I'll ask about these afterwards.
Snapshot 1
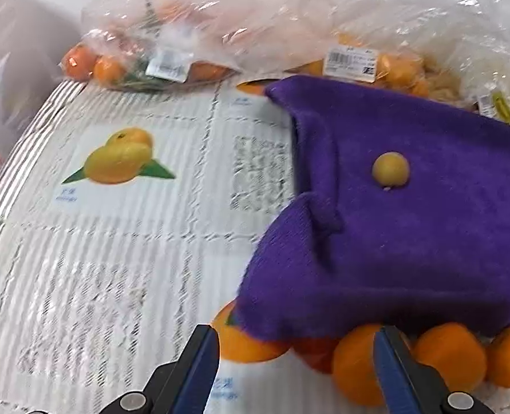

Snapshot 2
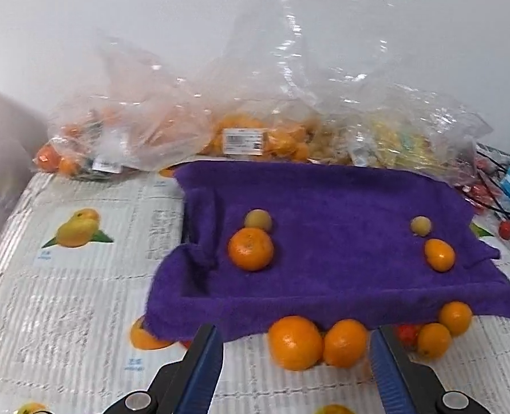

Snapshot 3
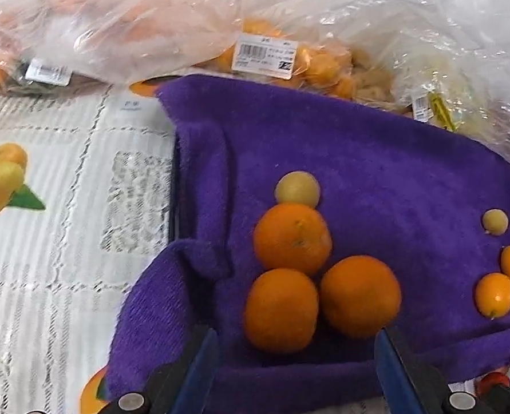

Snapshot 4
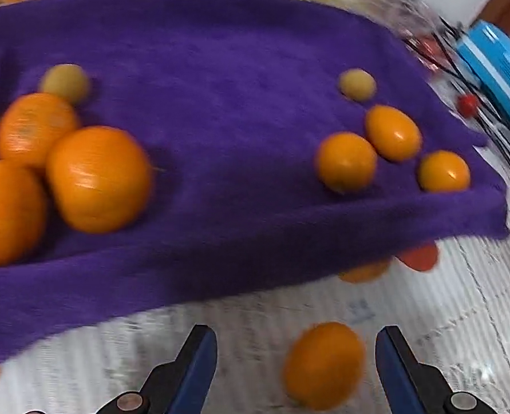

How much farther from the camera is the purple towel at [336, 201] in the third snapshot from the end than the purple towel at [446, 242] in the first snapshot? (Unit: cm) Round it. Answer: 21 centimeters
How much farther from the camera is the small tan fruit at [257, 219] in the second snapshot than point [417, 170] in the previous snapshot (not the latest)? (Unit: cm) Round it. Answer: 7 centimeters
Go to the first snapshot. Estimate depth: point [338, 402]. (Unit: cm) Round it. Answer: roughly 16 centimeters
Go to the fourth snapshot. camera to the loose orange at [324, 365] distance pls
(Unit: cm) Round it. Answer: roughly 12 centimeters
